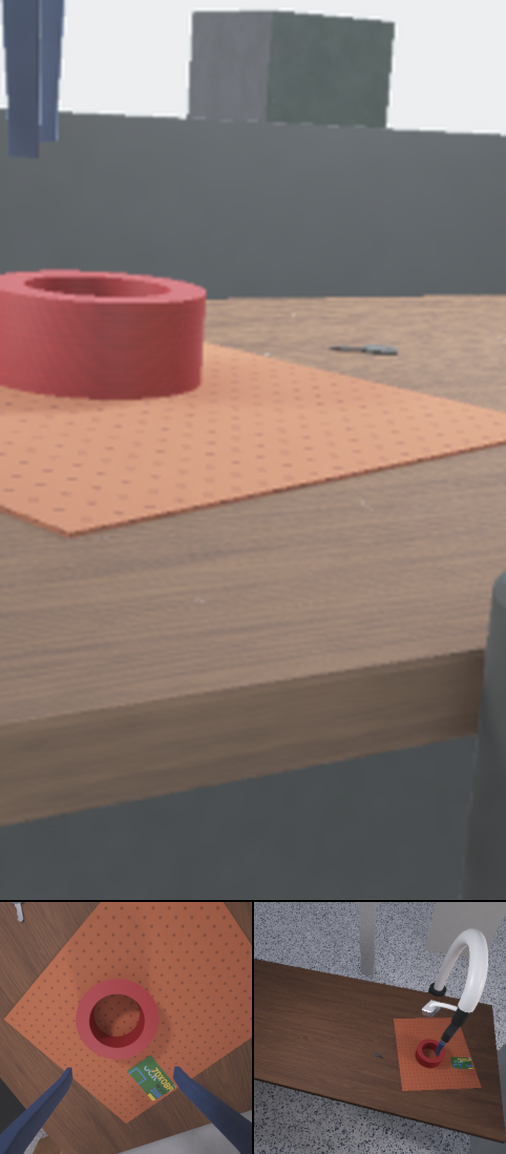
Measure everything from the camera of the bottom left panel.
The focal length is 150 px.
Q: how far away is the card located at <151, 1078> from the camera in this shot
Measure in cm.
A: 29.1 centimetres
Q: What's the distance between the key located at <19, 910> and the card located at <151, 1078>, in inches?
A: 13.4 inches
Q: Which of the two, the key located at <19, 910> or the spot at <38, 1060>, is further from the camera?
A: the spot at <38, 1060>
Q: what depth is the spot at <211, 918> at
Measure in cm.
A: 22.2 centimetres
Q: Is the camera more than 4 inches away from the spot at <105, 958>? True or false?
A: true
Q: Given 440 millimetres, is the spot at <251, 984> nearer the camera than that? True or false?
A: true
